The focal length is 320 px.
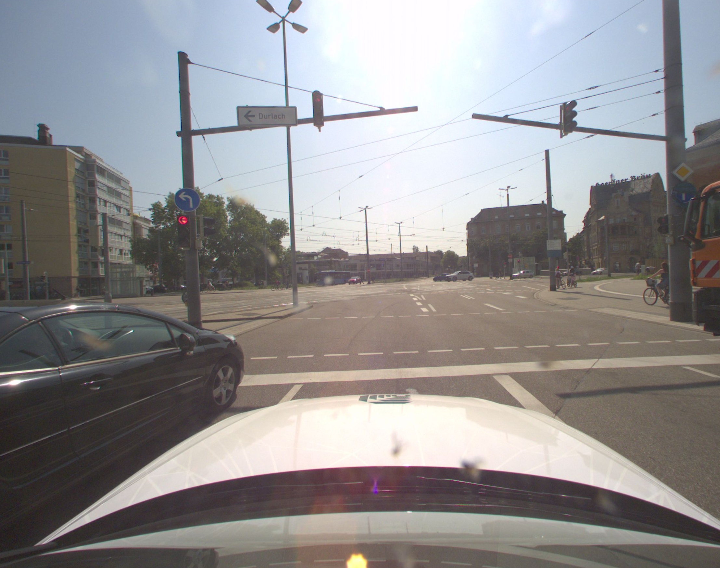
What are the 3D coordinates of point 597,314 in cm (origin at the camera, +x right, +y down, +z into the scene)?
(865, 111, 1092)

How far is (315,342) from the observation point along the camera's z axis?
7650 mm

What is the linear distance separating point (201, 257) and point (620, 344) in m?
66.2

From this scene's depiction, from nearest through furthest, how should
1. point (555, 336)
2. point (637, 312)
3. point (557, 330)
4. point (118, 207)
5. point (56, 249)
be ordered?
point (555, 336)
point (557, 330)
point (637, 312)
point (56, 249)
point (118, 207)

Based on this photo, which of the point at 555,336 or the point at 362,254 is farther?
the point at 362,254

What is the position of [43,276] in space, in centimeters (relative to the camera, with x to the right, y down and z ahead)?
(-4700, -117, 5059)

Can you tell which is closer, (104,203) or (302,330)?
(302,330)

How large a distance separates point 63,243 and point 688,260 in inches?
2694

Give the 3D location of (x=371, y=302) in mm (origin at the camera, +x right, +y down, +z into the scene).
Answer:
(752, 1062, 18624)

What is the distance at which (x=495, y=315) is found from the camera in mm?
11602

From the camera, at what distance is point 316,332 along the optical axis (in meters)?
9.16

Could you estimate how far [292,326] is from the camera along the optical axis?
1021 centimetres

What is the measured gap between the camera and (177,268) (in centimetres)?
5559

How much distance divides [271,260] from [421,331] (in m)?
70.6

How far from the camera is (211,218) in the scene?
8.38 meters

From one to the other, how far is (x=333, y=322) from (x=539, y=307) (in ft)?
30.7

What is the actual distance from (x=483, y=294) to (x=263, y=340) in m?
18.1

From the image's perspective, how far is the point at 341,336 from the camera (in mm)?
8204

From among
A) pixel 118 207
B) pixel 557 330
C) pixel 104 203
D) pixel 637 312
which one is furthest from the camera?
pixel 118 207

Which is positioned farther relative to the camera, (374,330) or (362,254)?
(362,254)

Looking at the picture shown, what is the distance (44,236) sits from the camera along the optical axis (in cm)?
5049

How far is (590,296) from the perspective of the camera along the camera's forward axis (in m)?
16.6

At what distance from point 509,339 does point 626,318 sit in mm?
6012
